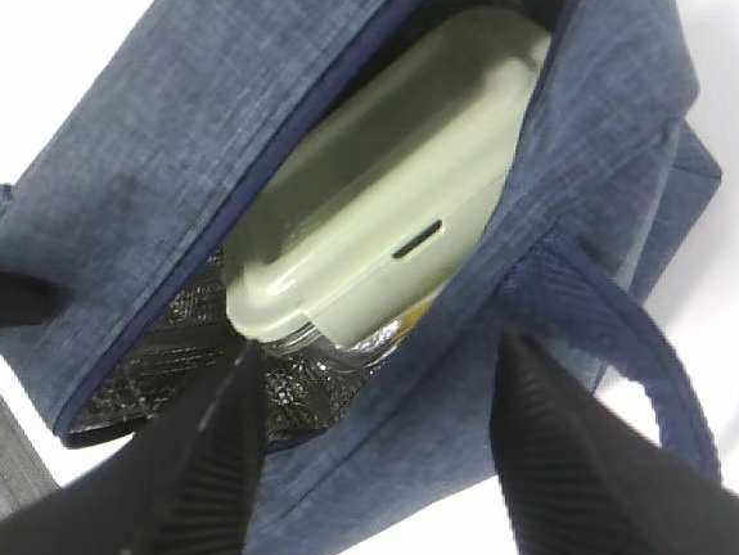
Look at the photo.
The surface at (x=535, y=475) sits 0.096 meters from the camera.
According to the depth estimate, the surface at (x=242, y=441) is 0.105 meters from the camera.
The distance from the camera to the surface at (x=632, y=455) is 0.080 meters.
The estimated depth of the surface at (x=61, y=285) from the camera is 0.193 meters.
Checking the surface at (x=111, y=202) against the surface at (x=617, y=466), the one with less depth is the surface at (x=617, y=466).
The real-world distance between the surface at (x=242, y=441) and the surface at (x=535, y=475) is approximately 0.047 meters.
